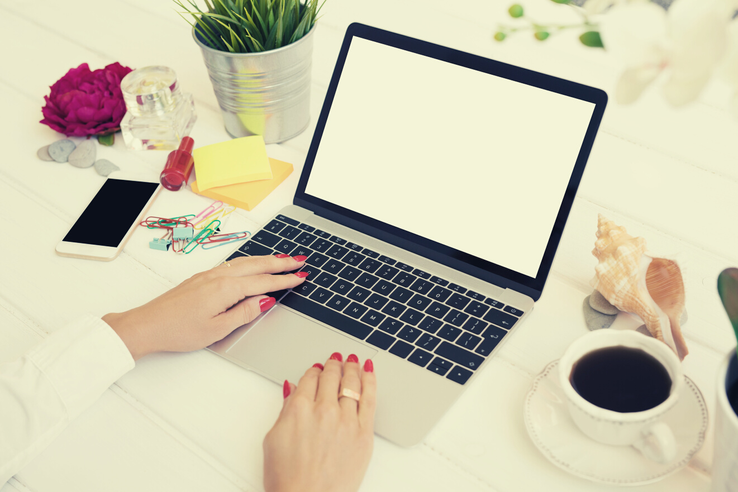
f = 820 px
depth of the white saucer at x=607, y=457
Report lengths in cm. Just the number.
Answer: 63.8
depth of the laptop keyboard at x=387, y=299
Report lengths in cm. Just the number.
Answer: 77.0
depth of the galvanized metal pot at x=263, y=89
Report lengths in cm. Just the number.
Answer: 93.6
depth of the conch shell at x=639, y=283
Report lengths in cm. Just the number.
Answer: 71.5
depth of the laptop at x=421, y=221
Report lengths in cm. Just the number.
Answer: 80.4
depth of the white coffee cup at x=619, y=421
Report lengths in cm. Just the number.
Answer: 60.7
